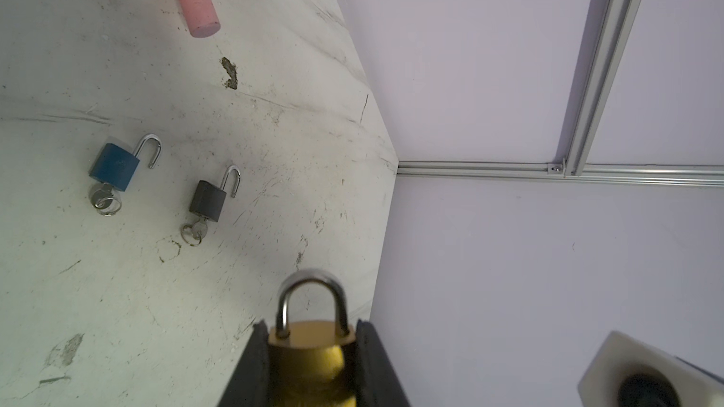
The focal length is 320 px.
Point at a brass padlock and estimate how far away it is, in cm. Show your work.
Pixel: (312, 348)
Edge pixels: (268, 349), (354, 349)
Span in the image = 354 − 268 = 86 px
True span ≈ 2.2 cm
Distance from the camera = focal length × true span / span in the image = 320 × 2.2 / 86 = 8.2 cm
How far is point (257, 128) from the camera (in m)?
0.370
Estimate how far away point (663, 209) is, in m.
0.633
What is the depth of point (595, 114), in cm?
56.8
